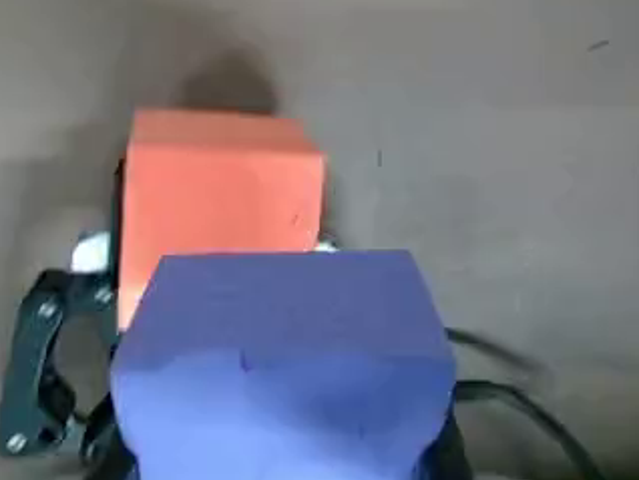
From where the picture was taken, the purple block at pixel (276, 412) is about 132 millimetres away.
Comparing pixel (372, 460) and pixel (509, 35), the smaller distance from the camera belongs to pixel (372, 460).
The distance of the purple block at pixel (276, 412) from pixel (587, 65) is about 243 millimetres.
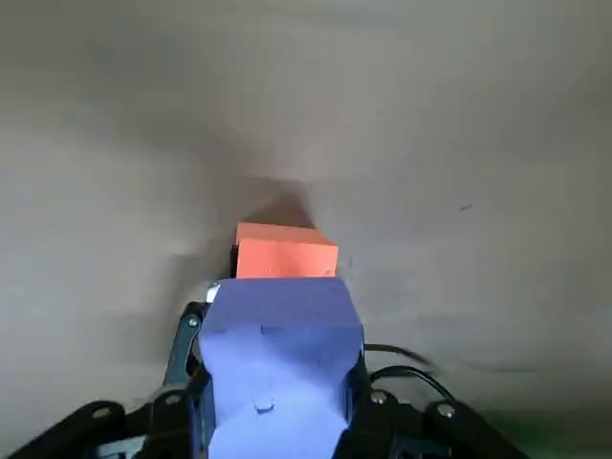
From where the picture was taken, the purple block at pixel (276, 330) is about 128 millimetres away.
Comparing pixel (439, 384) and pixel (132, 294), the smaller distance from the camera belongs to pixel (132, 294).
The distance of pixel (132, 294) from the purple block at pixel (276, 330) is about 190 millimetres.
